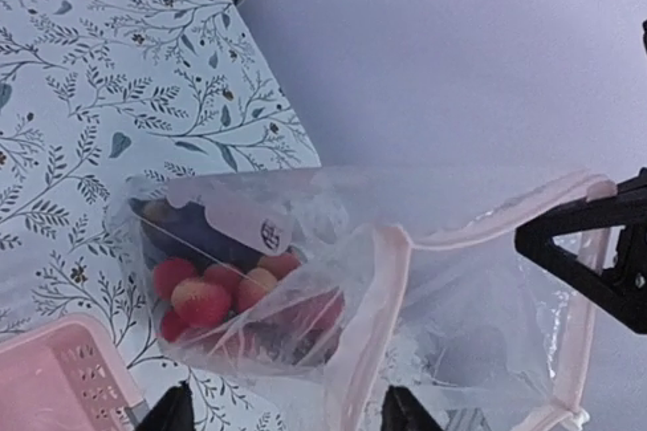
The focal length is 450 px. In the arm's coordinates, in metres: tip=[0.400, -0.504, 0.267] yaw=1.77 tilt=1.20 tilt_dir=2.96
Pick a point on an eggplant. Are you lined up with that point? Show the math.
Eggplant: at (175, 224)
Going straight down, the gripper lands at: (35, 410)
Error right in the image ~ 0.080 m
Error up in the image ~ 0.169 m
Image right, in the arm's axes = (cos(yaw), sin(yaw)) = (cos(1.77), sin(1.77)) = (-0.198, 0.980)
Image up, in the arm's axes = (-sin(yaw), cos(yaw)) = (-0.980, -0.198)
Move = error right * image right + error up * image up = 0.080 * (-0.198, 0.980) + 0.169 * (-0.980, -0.198) = (-0.181, 0.045) m
Target = tip + move = (0.400, -0.504) + (-0.181, 0.045) = (0.219, -0.459) m
Length of the move = sqrt((-0.181)**2 + 0.045**2) = 0.187 m
Lined up (within 0.02 m)? 0.187 >= 0.02, so no
